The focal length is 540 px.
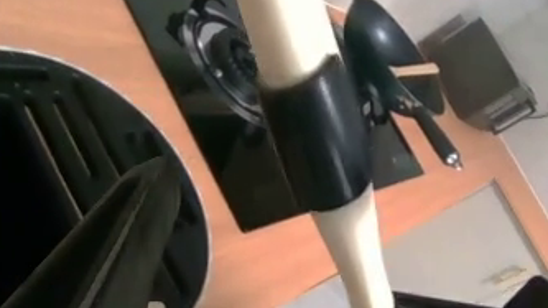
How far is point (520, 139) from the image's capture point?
6.224 ft

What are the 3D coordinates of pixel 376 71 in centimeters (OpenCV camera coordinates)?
(18.1, -14.5, 94.1)

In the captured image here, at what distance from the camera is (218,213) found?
594 mm

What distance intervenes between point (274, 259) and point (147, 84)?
248mm

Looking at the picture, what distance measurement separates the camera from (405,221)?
96.4cm

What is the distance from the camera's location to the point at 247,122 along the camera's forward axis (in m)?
0.755

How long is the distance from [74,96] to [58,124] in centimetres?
1.8

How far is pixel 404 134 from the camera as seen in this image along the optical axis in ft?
3.824

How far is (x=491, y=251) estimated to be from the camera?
5.498 ft

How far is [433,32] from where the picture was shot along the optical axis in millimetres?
1691

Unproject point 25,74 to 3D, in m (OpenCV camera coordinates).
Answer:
(-0.097, -0.031, 0.224)

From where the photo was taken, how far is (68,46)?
1.829ft

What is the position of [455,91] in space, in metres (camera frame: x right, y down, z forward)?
(0.580, -0.202, 1.666)

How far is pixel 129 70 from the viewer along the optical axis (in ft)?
2.018

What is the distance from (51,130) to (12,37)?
0.335 meters

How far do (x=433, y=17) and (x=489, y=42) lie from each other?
202 millimetres

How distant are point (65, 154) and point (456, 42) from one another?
1.641 meters
